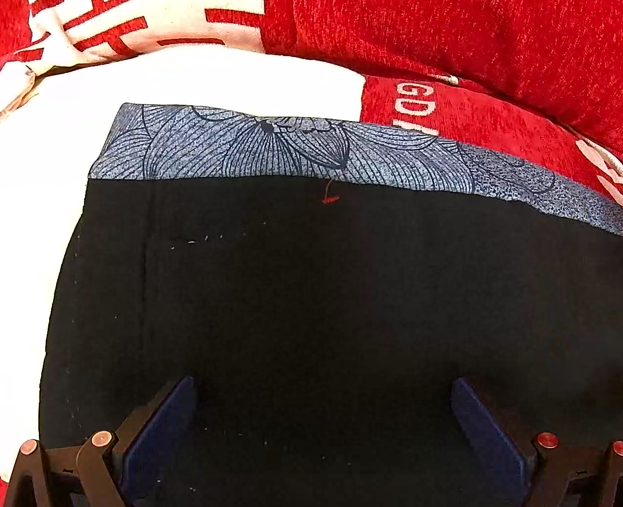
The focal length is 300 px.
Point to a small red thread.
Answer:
(331,199)

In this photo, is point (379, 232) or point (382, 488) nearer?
point (382, 488)

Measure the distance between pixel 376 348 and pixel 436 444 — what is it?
0.165 feet

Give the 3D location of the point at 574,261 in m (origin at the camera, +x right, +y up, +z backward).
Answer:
(0.156, 0.000, -0.130)

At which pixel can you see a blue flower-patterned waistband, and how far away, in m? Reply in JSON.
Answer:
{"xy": [272, 147], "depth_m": 0.154}

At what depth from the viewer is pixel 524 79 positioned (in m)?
0.174

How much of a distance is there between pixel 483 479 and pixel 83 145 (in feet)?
0.996

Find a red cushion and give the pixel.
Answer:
[493, 19]

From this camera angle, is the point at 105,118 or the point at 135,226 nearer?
the point at 135,226

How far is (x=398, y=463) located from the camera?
0.096 metres

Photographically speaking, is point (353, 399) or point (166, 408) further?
point (353, 399)

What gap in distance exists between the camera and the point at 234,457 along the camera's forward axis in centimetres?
9.8

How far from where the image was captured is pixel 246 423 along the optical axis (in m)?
0.104

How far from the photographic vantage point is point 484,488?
0.088m

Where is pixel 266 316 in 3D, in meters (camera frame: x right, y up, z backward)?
(-0.018, -0.026, -0.121)

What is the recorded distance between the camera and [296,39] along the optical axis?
0.208 meters

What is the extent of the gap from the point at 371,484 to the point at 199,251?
0.409 feet

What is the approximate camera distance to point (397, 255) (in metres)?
0.131

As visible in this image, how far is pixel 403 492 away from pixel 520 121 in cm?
27.3

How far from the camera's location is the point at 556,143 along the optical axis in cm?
18.7

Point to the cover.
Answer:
(1,246)
